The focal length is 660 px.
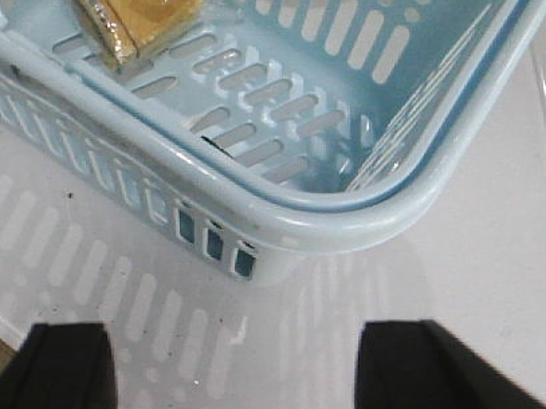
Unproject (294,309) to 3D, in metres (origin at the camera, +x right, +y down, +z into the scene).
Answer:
(0.013, 0.065, 0.414)

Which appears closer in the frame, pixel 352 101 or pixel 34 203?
pixel 34 203

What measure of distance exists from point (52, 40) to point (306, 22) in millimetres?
179

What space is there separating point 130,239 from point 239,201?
19.9 cm

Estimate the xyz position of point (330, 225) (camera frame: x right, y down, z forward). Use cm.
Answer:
(2.0, 0.7, 23.3)

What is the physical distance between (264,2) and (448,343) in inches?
15.32

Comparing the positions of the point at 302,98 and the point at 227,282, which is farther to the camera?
the point at 302,98

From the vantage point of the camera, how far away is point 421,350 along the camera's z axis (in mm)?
106

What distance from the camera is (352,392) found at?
1.311 feet

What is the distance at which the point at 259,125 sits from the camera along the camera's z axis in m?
0.453

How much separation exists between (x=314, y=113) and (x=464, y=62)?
19.3 cm

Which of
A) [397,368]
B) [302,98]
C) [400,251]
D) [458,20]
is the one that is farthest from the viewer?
[302,98]

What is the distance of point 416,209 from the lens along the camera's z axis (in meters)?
0.244

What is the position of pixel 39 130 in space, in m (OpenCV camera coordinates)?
(-0.138, -0.044, 0.382)

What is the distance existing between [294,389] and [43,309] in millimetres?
157

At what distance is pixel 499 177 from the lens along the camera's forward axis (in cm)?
47.4

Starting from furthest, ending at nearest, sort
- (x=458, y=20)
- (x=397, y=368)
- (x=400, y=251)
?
(x=400, y=251), (x=458, y=20), (x=397, y=368)

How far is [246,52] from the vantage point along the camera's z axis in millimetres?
477

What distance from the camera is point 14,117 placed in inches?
15.30

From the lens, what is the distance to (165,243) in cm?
41.6

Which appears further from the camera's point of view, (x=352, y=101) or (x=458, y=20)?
(x=352, y=101)

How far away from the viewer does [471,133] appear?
0.260 m

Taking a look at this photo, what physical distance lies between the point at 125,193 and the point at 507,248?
25.3cm
